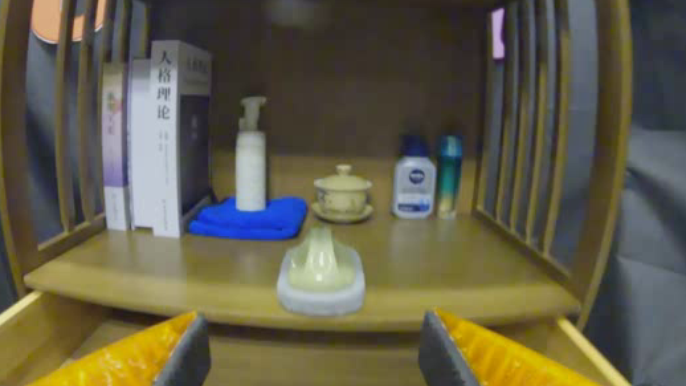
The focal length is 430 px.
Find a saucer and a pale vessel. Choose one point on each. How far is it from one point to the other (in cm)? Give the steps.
Saucer: at (343, 218), depth ~ 58.7 cm
Pale vessel: at (321, 272), depth ~ 33.2 cm
Gap in the image plane ~ 2.9 cm
Depth gap = 58.7 - 33.2 = 25.5 cm
Distance = sqrt(gap in the image plane**2 + depth gap**2) = sqrt(2.9**2 + 25.5**2) = 25.7 cm
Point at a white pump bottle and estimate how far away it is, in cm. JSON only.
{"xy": [250, 154], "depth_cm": 60.6}
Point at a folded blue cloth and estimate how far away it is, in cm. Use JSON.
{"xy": [250, 219], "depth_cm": 52.4}
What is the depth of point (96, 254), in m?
0.41
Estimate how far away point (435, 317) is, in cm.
13.5
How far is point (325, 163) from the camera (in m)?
0.65
